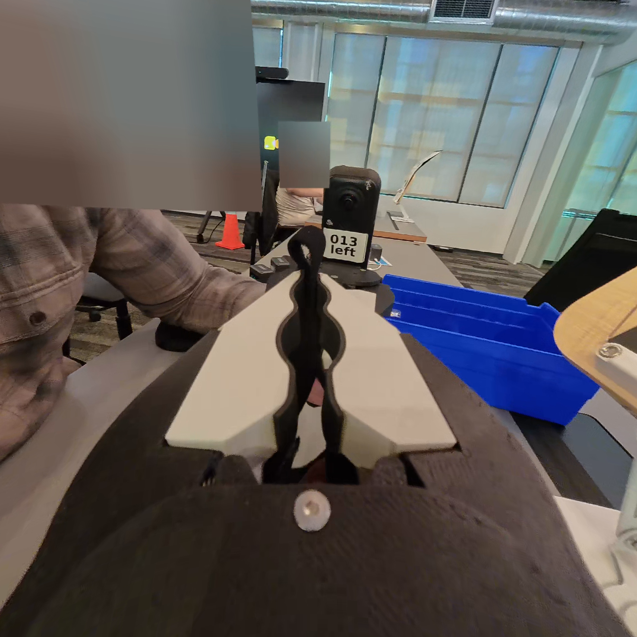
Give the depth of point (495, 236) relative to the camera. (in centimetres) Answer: It's roughly 477.2 centimetres from the lens.
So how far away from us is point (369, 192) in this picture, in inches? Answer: The depth is 9.1 inches.
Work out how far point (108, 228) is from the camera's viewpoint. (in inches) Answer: About 12.6 inches from the camera.
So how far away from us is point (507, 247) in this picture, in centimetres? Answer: Its depth is about 479.5 centimetres.
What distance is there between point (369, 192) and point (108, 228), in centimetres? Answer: Straight line: 28.8 centimetres.
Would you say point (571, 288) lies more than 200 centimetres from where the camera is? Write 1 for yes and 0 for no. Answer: 0
